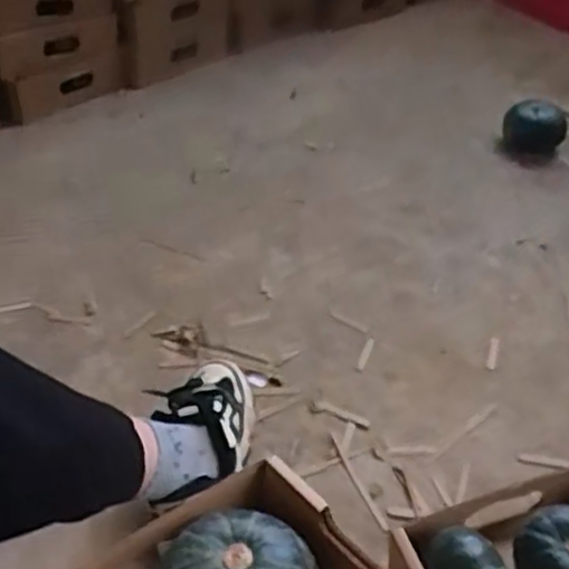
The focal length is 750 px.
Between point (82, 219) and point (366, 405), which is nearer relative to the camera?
point (366, 405)

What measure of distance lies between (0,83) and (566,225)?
3.344 ft

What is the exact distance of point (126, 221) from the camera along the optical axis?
3.609ft

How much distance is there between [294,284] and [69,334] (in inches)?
11.98

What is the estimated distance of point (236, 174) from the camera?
126.0cm

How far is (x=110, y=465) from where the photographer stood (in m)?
0.568

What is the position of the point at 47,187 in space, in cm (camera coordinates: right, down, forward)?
(-35.7, -14.7, 112.8)

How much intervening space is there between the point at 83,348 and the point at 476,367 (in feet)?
1.645

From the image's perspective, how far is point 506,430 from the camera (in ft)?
2.795

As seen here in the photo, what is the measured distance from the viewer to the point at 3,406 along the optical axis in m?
0.499

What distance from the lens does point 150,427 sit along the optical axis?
653mm

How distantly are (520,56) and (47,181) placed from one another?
108.7 cm

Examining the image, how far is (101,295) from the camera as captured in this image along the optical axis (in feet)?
3.660

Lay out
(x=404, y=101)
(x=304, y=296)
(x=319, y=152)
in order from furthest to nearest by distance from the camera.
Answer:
(x=404, y=101)
(x=319, y=152)
(x=304, y=296)

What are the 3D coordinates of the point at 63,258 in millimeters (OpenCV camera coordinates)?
(-326, -38, 1102)

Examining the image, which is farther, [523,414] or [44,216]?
[44,216]

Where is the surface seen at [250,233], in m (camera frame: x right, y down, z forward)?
(-0.050, -0.077, 1.112)

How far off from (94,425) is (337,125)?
93.2cm

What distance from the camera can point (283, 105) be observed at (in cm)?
140.6

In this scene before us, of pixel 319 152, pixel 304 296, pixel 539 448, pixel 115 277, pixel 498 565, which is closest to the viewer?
pixel 498 565

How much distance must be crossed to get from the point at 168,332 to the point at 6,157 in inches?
17.87

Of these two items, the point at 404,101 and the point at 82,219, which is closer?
the point at 82,219

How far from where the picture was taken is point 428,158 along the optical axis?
1314 millimetres
